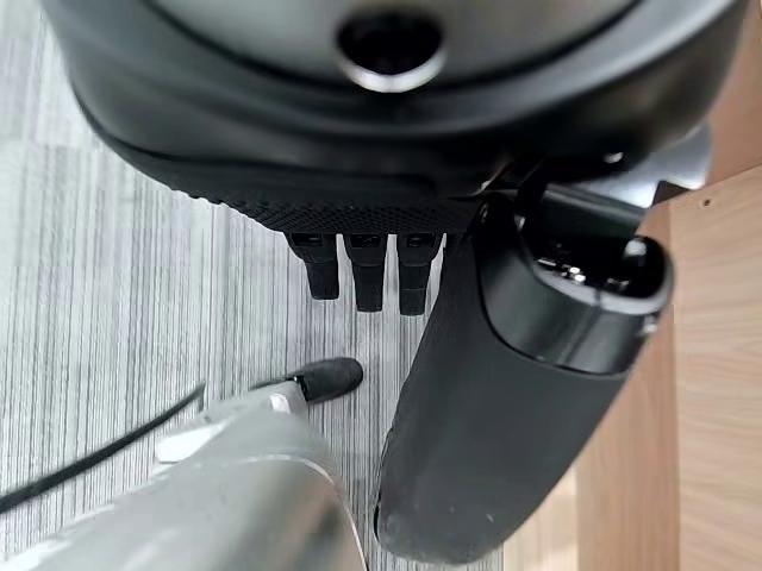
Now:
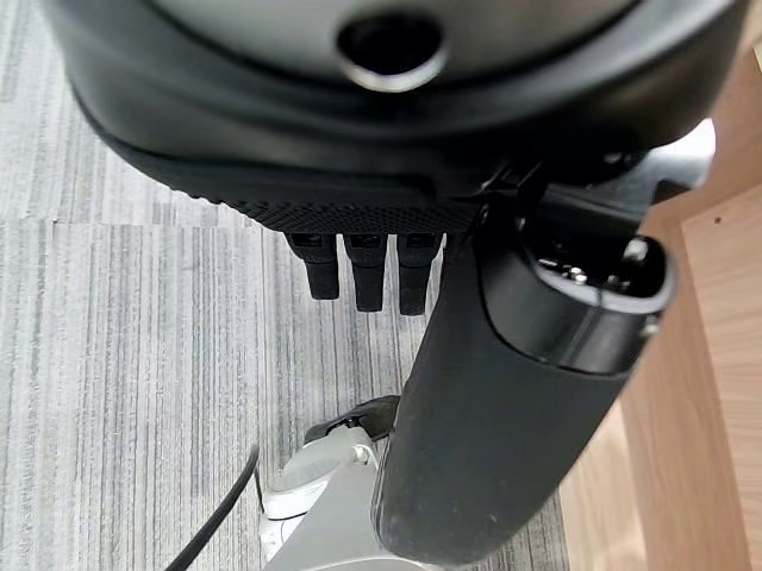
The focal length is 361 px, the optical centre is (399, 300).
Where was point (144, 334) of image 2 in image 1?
[78, 270]
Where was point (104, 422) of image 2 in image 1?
[34, 360]
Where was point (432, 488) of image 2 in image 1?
on the gripper
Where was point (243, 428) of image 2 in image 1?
[182, 378]
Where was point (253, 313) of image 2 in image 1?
[199, 258]
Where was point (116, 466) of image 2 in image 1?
[46, 406]
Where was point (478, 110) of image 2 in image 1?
on the gripper
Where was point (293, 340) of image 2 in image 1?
[242, 291]
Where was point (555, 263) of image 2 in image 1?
on the gripper
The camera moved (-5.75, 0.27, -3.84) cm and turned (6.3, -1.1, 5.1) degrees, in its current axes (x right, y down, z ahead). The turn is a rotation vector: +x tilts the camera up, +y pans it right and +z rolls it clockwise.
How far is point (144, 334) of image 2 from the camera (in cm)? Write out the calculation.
Same point in image 1: (78, 270)
Lens distortion: small
With the camera's turn undone = (78, 270) rotated by (-6.3, 1.1, -5.1) degrees = (90, 338)
Parallax in x = 90 − 144 = -54 px
Pixels from centre = 90 − 399 = -309 px
Depth = (focal length × move right − pixels from centre × move ahead) / parallax = (361 × (-5.75) − (-309) × (-3.84)) / (-54) = (-2075.75 − 1186.56) / (-54) = -3262.31 / (-54) = 60.4 cm
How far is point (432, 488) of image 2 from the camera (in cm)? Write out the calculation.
Same point in image 1: it moves with the camera, so can't triangulate
Depth by eye ≈ 7.2 cm
